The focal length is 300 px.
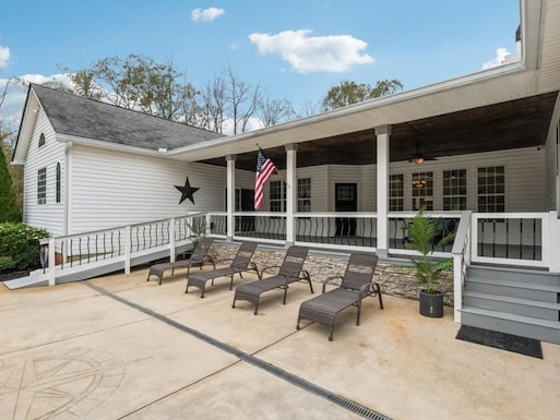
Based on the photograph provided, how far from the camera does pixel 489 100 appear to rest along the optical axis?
478cm

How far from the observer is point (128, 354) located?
362 cm

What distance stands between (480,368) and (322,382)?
1.77 metres

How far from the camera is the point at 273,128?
7.02 metres

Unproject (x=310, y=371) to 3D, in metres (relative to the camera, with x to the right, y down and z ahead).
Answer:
(0.33, 1.71, 3.15)

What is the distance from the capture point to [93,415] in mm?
2502

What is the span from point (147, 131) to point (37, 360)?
9.53 meters

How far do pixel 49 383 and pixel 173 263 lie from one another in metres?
4.62

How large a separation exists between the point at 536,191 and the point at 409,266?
5119mm

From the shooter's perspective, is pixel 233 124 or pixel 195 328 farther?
pixel 233 124

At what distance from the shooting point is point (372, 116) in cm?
574

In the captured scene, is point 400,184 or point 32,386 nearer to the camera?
point 32,386

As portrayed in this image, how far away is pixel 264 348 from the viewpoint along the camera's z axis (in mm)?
3722

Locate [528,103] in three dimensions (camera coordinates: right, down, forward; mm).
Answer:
(4175, -1791, 4971)

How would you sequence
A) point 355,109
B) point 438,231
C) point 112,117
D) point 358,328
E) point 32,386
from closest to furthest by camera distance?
point 32,386
point 358,328
point 355,109
point 438,231
point 112,117

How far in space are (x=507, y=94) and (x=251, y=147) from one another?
5.86 m

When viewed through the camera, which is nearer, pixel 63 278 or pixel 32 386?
pixel 32 386

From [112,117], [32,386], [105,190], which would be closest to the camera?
[32,386]

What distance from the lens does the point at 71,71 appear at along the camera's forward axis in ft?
68.3

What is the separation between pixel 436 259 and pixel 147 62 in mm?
23574

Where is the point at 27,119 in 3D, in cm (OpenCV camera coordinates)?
(-908, -326, 1127)

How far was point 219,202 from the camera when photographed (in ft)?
40.6

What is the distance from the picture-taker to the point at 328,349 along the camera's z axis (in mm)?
3666
